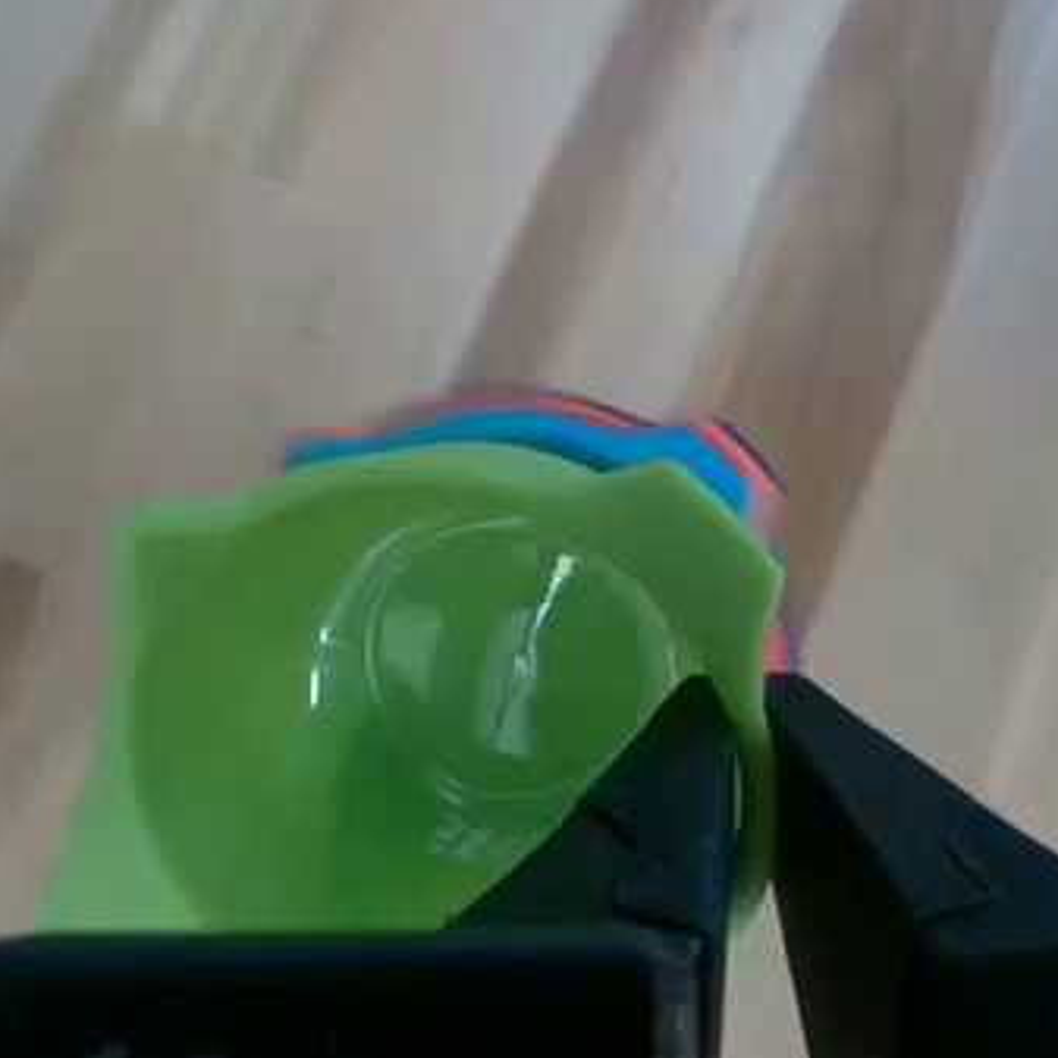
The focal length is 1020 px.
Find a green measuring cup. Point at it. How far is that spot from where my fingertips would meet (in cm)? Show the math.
Where the fingertips would meet: pixel (756, 714), depth ≈ 10.9 cm
Green measuring cup: pixel (419, 620), depth ≈ 11.8 cm
Forward = object depth - fingertip depth = 11.8 - 10.9 = 0.9 cm
Right of the fingertips ≈ -3.8 cm
Down from the fingertips ≈ -0.9 cm
Straight-line distance = sqrt(forward^2 + right^2 + down^2) = sqrt(0.9^2 + (-3.8)^2 + (-0.9)^2) = 4.0 cm
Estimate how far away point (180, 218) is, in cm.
21.4
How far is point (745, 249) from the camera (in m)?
0.222
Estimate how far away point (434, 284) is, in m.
0.216
